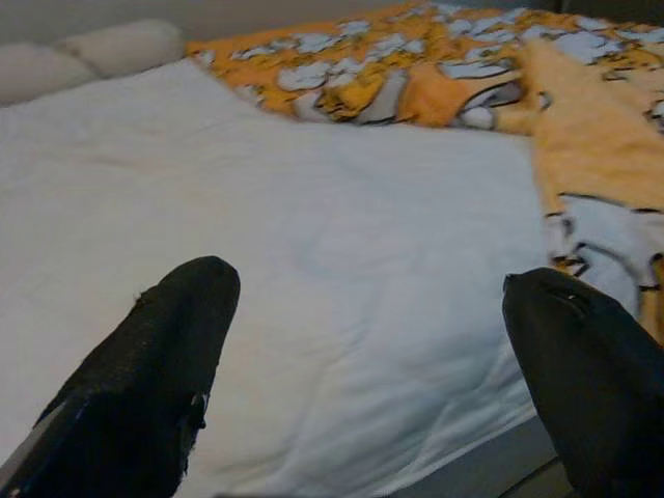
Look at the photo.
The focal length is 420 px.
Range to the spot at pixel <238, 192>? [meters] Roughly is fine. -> Its depth is about 0.58 m.
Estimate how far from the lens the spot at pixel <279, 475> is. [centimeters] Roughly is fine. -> It's roughly 33 cm from the lens.
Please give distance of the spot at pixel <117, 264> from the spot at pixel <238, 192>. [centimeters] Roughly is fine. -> roughly 18 cm
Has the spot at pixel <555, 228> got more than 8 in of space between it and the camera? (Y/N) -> Y.
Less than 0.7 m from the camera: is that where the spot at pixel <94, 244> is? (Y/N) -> Y.
